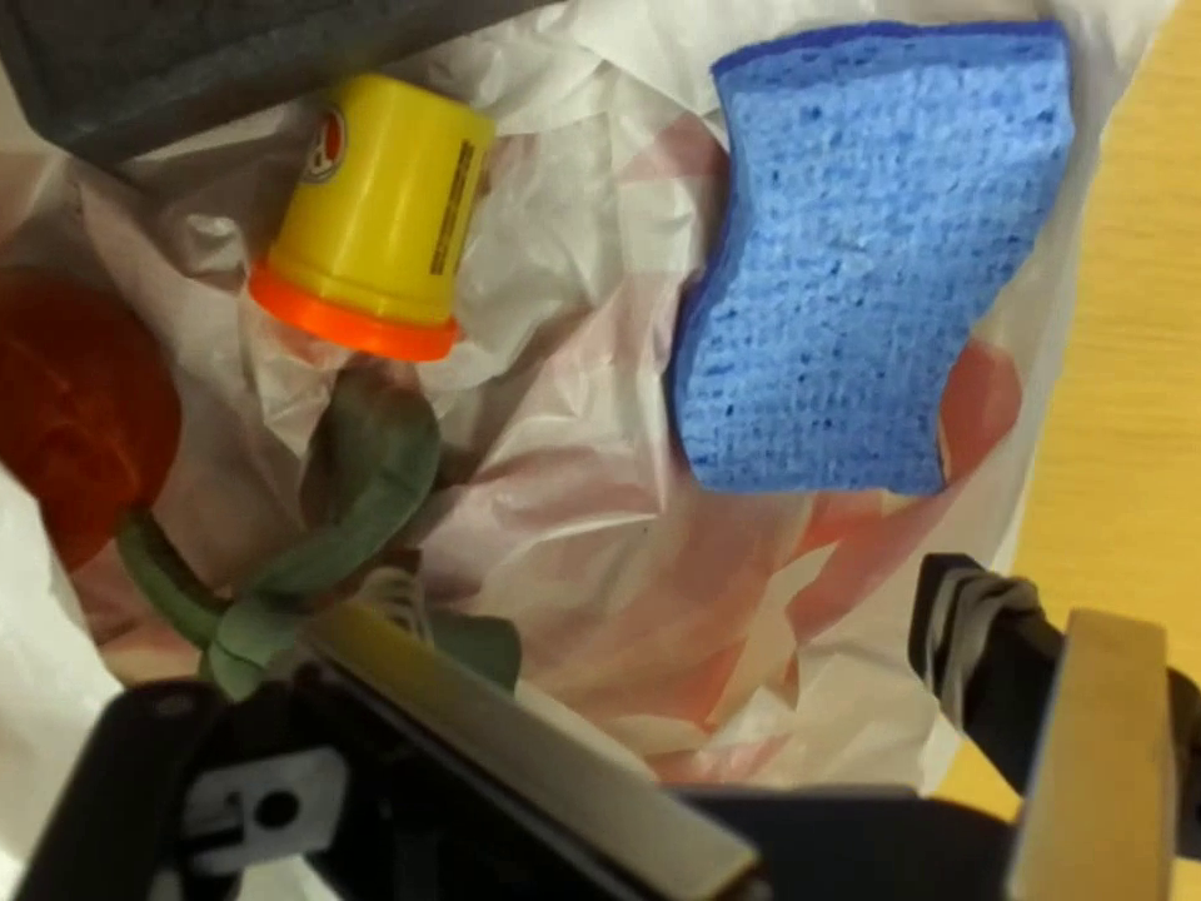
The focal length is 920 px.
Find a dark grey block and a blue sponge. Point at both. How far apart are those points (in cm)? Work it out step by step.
Dark grey block: pixel (195, 61), depth ≈ 17.4 cm
Blue sponge: pixel (868, 262), depth ≈ 21.4 cm
Difference in the image plane ≈ 14.7 cm
Depth difference = 21.4 - 17.4 = 4.0 cm
Straight-line distance = sqrt(difference in the image plane^2 + depth difference^2) = sqrt(14.7^2 + 4.0^2) = 15.2 cm
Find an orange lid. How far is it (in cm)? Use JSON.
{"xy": [358, 318], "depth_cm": 20.6}
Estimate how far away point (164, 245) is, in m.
0.232
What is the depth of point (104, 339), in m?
0.224
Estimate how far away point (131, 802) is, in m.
0.089
